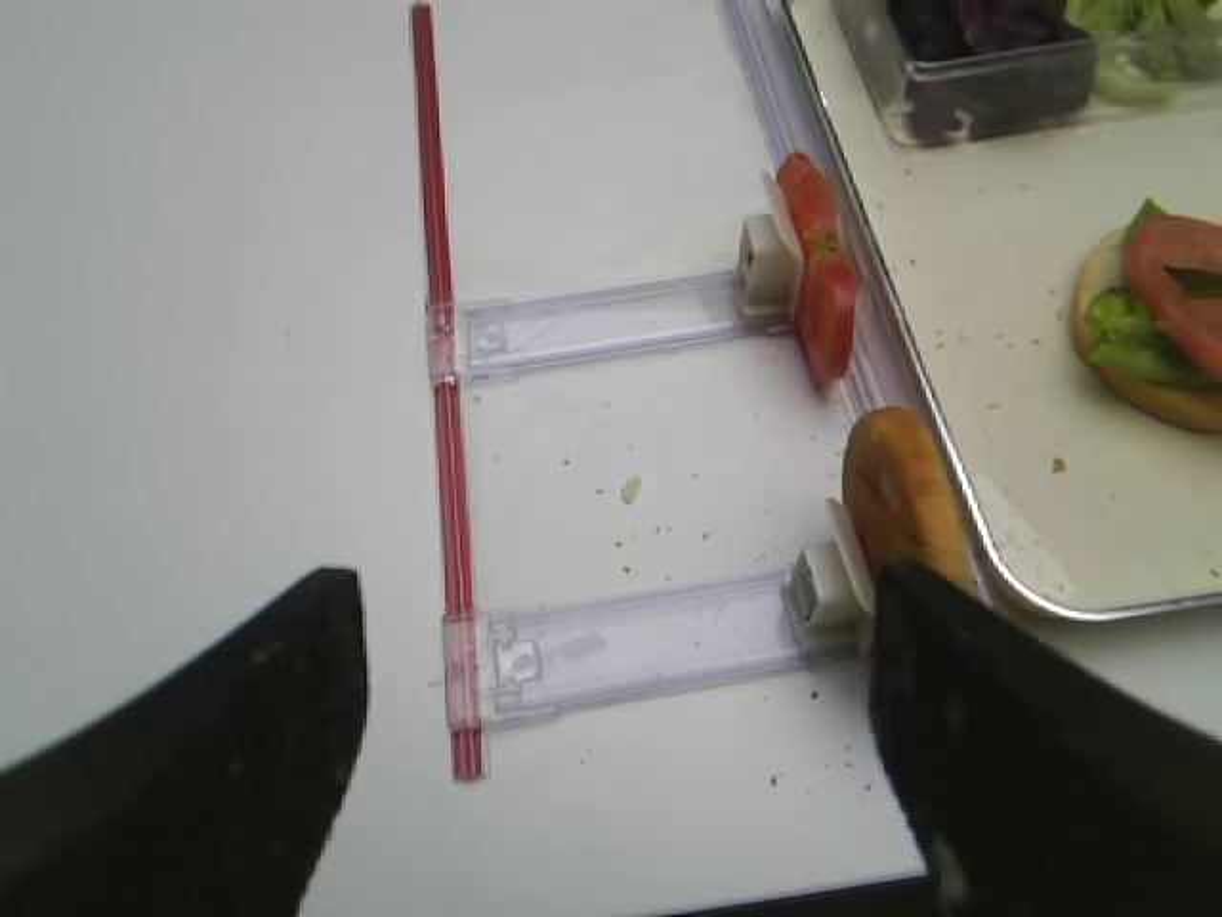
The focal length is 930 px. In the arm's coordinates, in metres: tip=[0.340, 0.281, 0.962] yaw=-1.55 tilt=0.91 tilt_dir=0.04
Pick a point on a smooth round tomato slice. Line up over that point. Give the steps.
Smooth round tomato slice: at (829, 285)
Going straight down, the gripper lands at: (625, 835)
Gap right in the picture ≈ 0.078 m
Gap up in the picture ≈ 0.176 m
Picture right, in the arm's axes = (cos(yaw), sin(yaw)) = (cos(-1.55), sin(-1.55)) = (0.021, -1.000)
Picture up, in the arm's axes = (-sin(yaw), cos(yaw)) = (1.000, 0.021)
Move = gap right × picture right + gap up × picture up = 0.078 × (0.021, -1.000) + 0.176 × (1.000, 0.021) = (0.178, -0.074) m
Goal = tip + move = (0.340, 0.281) + (0.178, -0.074) = (0.518, 0.207) m
Length of the move = √(0.178² + (-0.074)²) = 0.193 m
Lined up before moving (within 0.02 m)? 0.193 ≥ 0.02, so no
